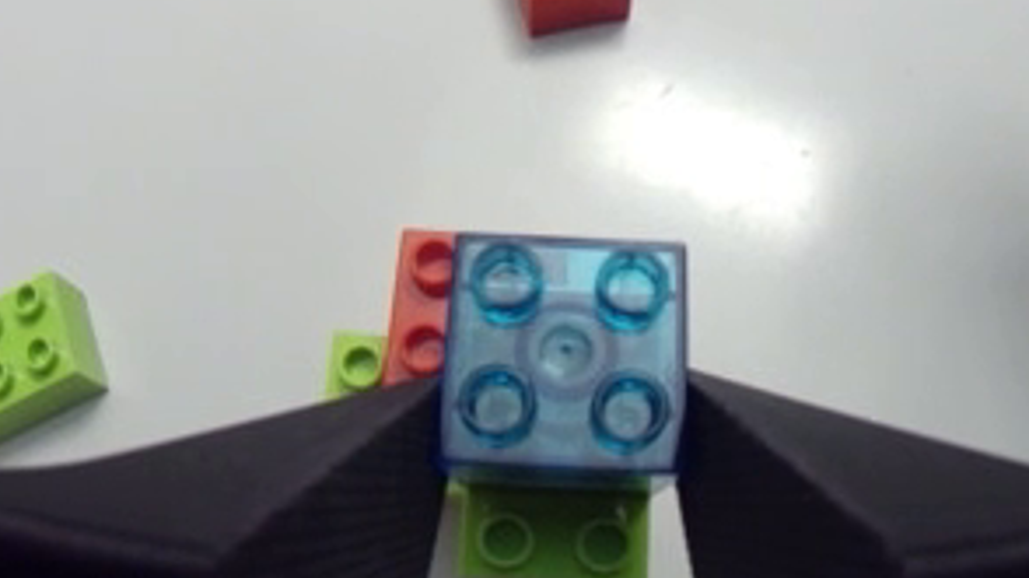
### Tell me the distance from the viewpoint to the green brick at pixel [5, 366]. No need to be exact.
17 cm

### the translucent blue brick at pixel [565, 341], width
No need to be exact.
3 cm

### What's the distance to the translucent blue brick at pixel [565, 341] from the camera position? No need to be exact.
10 cm

